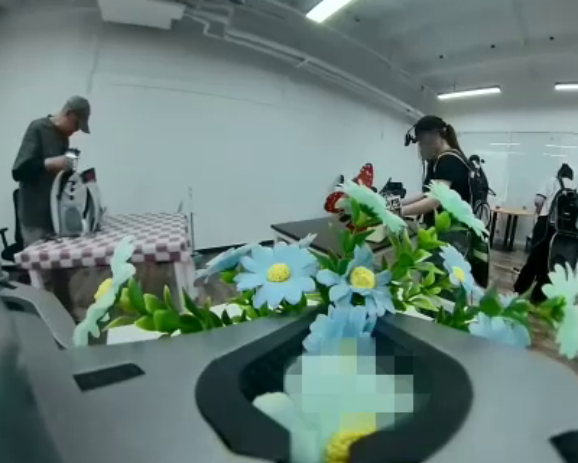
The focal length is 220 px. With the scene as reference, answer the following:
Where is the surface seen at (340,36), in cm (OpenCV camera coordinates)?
(69.5, -326.1, 272.1)

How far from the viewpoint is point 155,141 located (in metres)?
2.46

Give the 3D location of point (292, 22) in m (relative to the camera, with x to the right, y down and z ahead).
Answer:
(-0.131, -3.004, 2.354)

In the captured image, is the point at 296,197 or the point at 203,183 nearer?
the point at 203,183

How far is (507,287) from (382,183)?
3151 millimetres

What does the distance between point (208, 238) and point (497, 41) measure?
564.4cm

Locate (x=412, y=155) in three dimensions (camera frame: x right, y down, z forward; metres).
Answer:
(3.016, -1.845, 4.552)

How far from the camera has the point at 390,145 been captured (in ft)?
13.56

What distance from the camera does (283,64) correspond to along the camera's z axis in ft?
9.11

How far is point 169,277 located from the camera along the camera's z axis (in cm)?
246.4

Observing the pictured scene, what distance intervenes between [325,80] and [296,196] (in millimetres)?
2072

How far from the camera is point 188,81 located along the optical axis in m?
2.39

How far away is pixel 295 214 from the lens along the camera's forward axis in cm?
357.8

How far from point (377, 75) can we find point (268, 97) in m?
2.32

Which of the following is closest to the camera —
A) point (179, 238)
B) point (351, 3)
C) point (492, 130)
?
point (179, 238)

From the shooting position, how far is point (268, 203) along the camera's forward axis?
10.889ft

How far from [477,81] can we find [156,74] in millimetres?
5883

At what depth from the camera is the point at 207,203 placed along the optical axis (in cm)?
295.2

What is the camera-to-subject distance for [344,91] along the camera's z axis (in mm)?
3334

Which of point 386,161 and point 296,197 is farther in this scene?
point 386,161

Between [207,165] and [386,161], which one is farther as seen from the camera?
[386,161]

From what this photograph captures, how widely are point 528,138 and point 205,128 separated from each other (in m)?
5.74

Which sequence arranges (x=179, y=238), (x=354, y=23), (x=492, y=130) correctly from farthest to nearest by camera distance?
(x=492, y=130) → (x=354, y=23) → (x=179, y=238)
